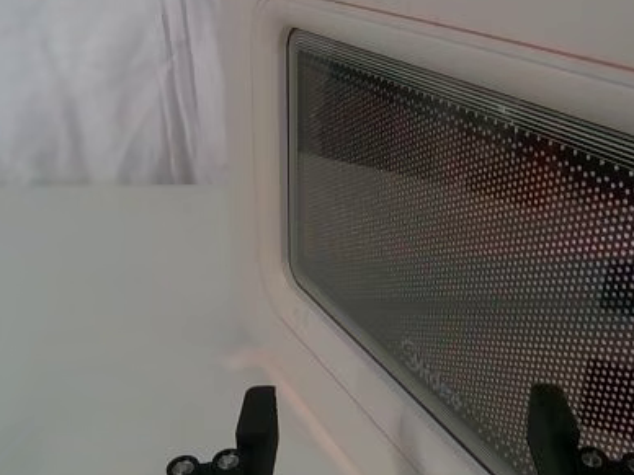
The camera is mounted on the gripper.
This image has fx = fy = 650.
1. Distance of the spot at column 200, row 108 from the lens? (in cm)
68.9 cm
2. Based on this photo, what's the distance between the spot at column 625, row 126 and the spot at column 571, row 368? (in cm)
7.5 cm
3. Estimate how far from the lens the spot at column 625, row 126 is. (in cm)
14.0 cm
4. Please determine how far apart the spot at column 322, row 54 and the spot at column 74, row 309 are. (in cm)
28.4 cm
